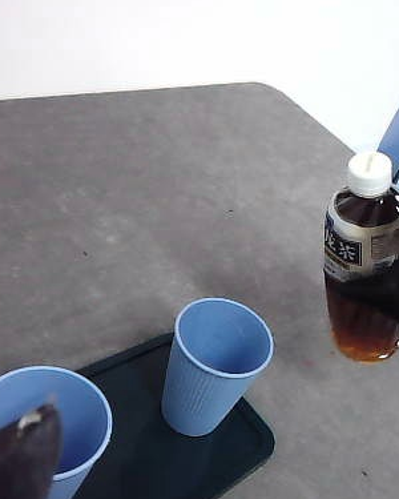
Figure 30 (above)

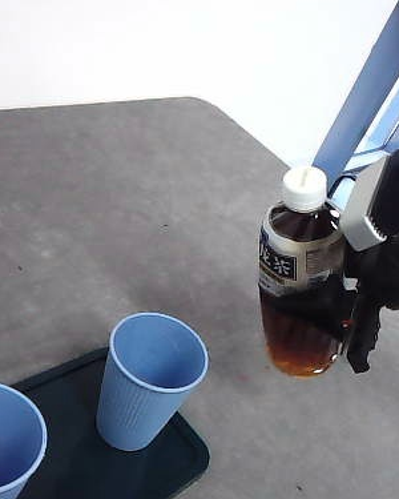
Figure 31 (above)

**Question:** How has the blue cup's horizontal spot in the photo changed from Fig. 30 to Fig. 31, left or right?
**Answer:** left

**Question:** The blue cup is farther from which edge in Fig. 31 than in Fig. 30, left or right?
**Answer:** right

